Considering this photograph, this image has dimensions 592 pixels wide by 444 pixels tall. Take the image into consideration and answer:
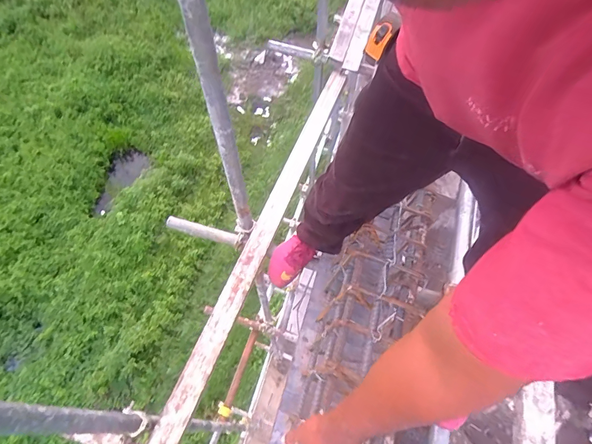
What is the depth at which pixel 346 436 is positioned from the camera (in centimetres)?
46.6

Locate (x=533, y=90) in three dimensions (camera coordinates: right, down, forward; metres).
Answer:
(0.134, -0.075, 0.216)

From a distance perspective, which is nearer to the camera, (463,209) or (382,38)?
(382,38)

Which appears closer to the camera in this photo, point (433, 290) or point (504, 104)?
point (504, 104)

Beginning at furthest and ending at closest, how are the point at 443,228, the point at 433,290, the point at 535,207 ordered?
1. the point at 443,228
2. the point at 433,290
3. the point at 535,207

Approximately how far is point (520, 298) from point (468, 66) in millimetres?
166

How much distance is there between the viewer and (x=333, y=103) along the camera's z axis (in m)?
1.756

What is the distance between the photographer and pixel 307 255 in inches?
48.16

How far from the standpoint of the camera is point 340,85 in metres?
1.807

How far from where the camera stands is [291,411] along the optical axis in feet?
3.115

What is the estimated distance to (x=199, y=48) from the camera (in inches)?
26.05

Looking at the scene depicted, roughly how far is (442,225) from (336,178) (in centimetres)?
81.8

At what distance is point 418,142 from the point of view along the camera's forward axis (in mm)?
595

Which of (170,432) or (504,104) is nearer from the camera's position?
(504,104)

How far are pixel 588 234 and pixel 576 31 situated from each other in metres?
0.100

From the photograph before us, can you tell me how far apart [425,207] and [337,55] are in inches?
48.49

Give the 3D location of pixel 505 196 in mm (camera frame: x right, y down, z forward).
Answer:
(308, -38, 557)

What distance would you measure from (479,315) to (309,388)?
0.791 meters

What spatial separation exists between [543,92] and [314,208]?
691 millimetres

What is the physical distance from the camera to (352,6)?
2.030 m

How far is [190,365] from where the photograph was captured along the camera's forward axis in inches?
39.84

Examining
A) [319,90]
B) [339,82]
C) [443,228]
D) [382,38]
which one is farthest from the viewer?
[319,90]

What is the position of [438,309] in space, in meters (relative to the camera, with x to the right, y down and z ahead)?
(0.134, 0.083, 0.352)
